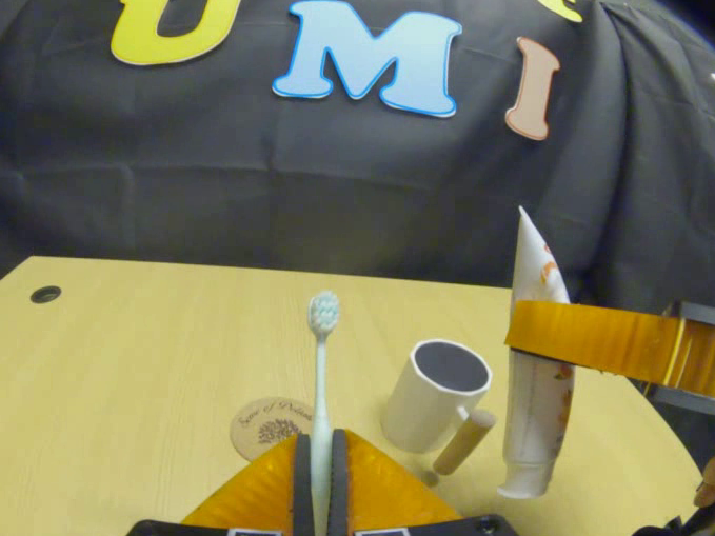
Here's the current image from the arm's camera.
[request] Guess how far the coaster located at (265, 424) is from the lens. Answer in inches. Format: JSON
[reply] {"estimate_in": 11.1}
[request] What's the 3D distance the coaster located at (265, 424) to the tabletop located at (68, 404) in inches? Format: JSON
[reply] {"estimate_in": 8.6}
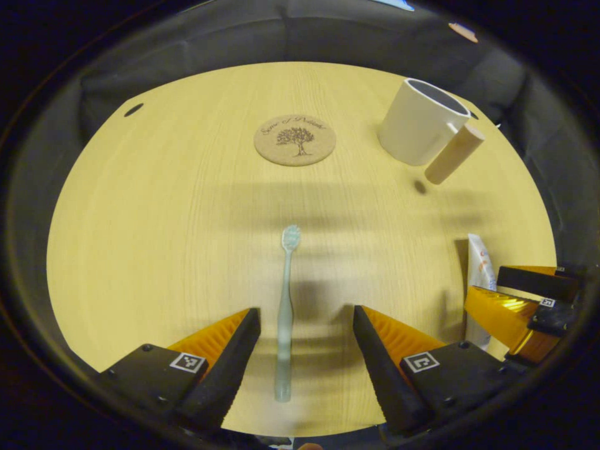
[request] Guess how far the spot at pixel (282, 88) is from the lens. Answer in inches. Format: JSON
[reply] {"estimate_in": 10.2}
[request] What's the 3D distance the spot at pixel (271, 89) to the toothbrush located at (285, 313) in inches? Format: JSON
[reply] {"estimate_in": 14.0}
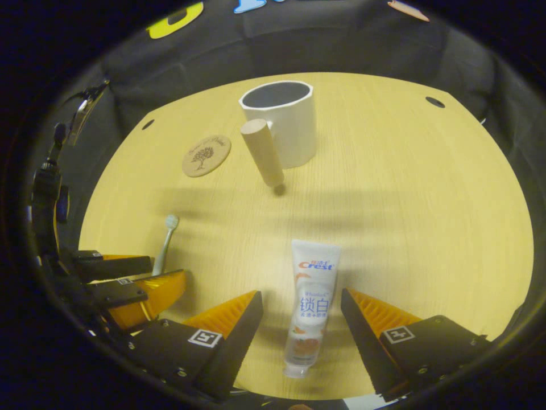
[request] Guess how far the empty cup located at (282, 123) is from the lens. Answer in inches. Format: JSON
[reply] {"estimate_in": 6.0}
[request] What's the 3D distance the empty cup located at (282, 123) to the coaster located at (206, 156) in inches? Format: JSON
[reply] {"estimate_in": 6.2}
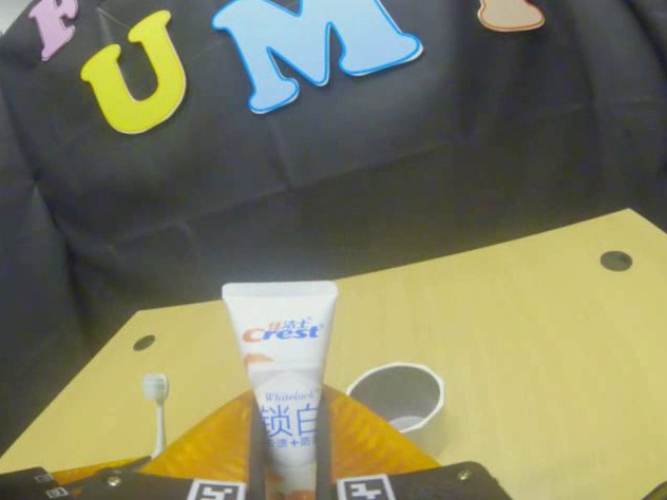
[request] Guess how far the toothpaste located at (282, 356) is from the lens. Answer in inches. Format: JSON
[reply] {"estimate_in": 4.8}
[request] What's the 3D distance the spot at pixel (235, 99) to the toothpaste located at (282, 356) in inches? Format: JSON
[reply] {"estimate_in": 25.0}
